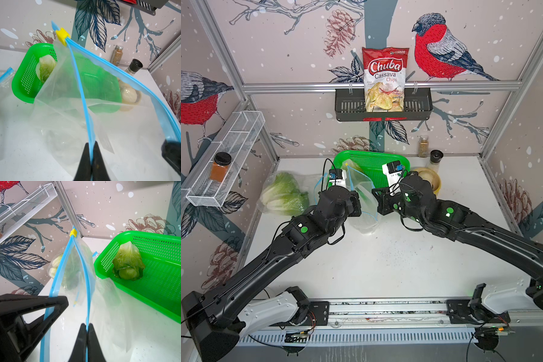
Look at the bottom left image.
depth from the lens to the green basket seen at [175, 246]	0.39 m
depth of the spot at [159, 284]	0.40 m
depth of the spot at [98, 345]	0.07 m
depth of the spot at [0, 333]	0.09 m
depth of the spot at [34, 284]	0.63 m
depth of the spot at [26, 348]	0.11 m
